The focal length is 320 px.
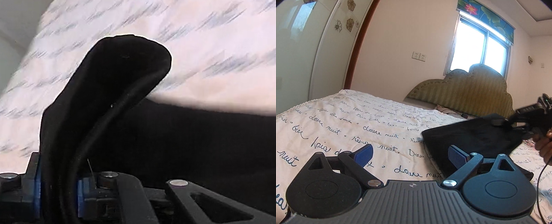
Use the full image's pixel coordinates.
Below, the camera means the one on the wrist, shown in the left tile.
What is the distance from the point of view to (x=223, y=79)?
0.27 metres

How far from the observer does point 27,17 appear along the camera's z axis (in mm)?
1059

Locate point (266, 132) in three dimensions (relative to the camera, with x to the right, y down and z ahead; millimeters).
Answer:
(86, 15, 200)

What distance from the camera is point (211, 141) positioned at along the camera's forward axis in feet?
0.72

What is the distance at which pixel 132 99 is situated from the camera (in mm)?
137

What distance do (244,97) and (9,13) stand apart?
3.223 ft

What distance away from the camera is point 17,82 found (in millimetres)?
596

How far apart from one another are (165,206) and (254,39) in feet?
0.71

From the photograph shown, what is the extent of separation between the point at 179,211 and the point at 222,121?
0.15 m

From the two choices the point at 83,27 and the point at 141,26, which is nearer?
the point at 141,26

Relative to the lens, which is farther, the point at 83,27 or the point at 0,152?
the point at 83,27

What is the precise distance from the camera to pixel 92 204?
0.10 m

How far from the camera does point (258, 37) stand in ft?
0.86

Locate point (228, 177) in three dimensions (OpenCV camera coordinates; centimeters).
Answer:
(5.7, 4.0, 18.8)

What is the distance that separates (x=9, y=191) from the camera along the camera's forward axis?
90 mm

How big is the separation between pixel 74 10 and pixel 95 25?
143mm
